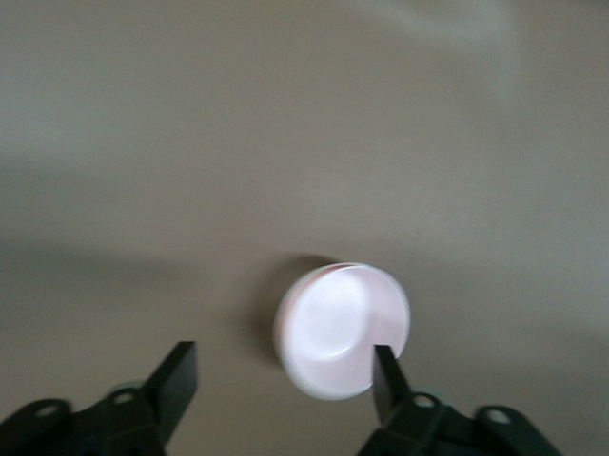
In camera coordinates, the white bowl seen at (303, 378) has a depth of 33cm.
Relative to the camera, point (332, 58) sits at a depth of 35cm.
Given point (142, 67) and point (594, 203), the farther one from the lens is point (594, 203).
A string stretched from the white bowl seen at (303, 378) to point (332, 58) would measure 30cm.
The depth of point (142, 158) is 32cm.
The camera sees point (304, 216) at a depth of 35cm.
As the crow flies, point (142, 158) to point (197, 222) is 7cm.
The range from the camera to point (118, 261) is 32cm.
